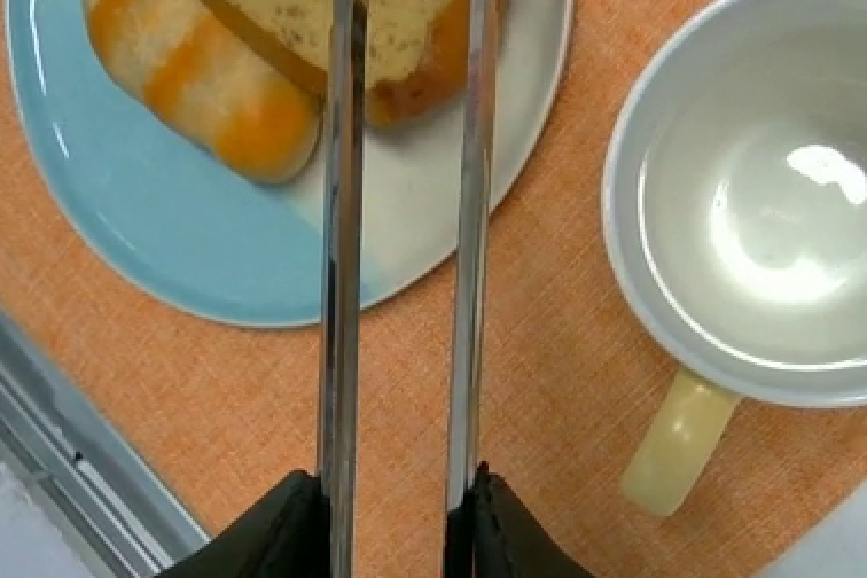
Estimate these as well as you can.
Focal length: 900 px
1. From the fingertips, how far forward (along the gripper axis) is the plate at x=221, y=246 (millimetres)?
about 156 millimetres
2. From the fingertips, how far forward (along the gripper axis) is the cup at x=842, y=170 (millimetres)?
about 118 millimetres
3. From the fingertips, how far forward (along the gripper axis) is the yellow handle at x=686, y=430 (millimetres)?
about 30 millimetres
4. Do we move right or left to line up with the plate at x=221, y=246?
left
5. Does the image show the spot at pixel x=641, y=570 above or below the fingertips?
below
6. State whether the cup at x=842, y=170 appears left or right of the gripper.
right
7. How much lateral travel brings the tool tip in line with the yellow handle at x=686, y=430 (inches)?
right: 2.3 inches
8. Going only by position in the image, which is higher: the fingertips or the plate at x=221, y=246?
the plate at x=221, y=246
